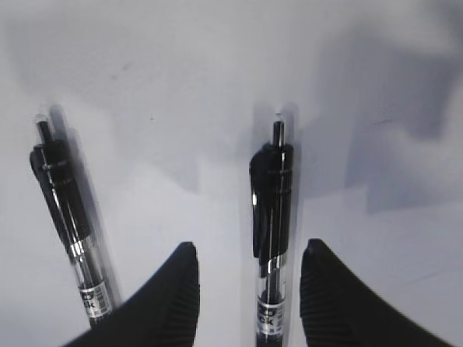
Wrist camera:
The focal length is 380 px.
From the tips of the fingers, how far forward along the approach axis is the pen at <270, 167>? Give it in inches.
1.0 inches.
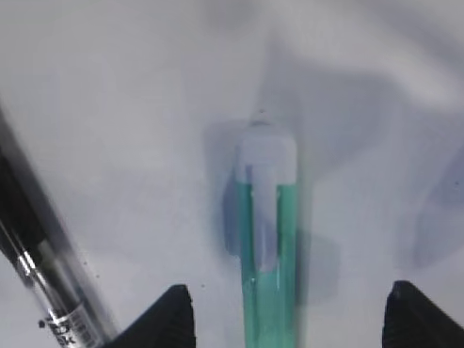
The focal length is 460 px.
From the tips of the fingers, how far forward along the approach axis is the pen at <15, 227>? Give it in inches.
0.6 inches.
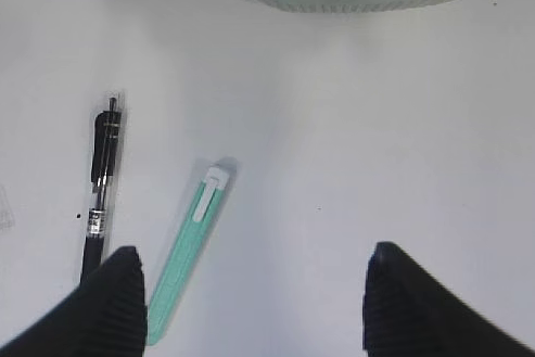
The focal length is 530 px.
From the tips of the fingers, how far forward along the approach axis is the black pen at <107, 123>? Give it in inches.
8.8 inches.
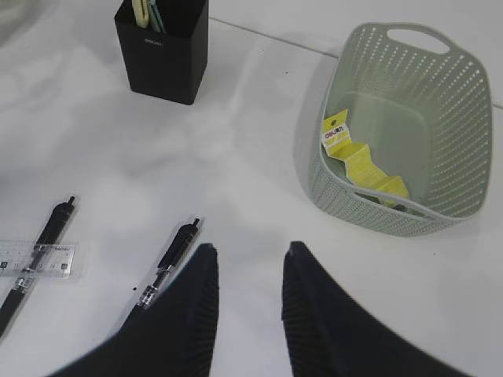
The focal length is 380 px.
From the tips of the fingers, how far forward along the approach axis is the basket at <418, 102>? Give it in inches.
14.1 inches.
